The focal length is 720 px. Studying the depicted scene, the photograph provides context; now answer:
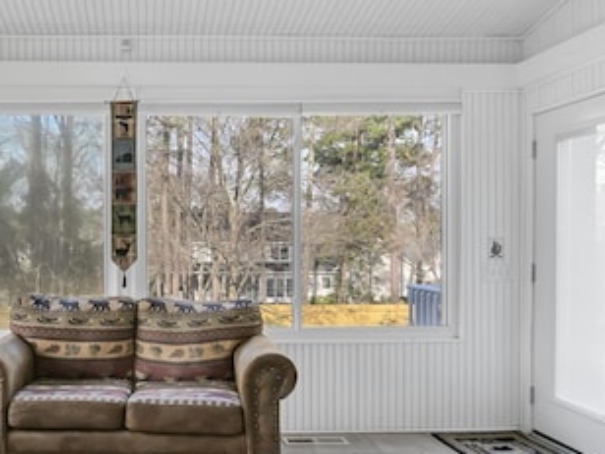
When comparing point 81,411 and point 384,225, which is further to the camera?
point 384,225

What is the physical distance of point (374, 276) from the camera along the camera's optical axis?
200 inches

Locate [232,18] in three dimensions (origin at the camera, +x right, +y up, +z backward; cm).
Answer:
(-46, 132, -463)

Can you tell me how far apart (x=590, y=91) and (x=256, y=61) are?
2.00 meters

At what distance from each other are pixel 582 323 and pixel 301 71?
2335 millimetres

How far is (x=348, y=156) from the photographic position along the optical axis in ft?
16.6

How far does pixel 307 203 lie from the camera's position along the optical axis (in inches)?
195

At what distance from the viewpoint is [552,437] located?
4883 mm

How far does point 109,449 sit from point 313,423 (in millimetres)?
1809

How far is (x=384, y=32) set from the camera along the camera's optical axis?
16.4ft

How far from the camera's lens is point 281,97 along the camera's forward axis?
4892mm

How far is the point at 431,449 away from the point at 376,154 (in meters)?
1.97

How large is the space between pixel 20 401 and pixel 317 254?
2307mm

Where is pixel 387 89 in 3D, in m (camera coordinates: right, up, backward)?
(0.55, 0.92, -5.05)

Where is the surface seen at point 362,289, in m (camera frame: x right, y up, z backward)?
(0.39, -0.44, -5.04)

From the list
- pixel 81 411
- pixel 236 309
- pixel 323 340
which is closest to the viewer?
pixel 81 411

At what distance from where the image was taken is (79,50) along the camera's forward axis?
4.65 meters

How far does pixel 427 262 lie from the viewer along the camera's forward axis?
5.17 m

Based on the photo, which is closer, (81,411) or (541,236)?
(81,411)

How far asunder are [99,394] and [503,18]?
3496 mm

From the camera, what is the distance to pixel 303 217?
16.2 feet

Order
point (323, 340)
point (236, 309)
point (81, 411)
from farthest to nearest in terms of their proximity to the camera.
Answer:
point (323, 340) > point (236, 309) > point (81, 411)
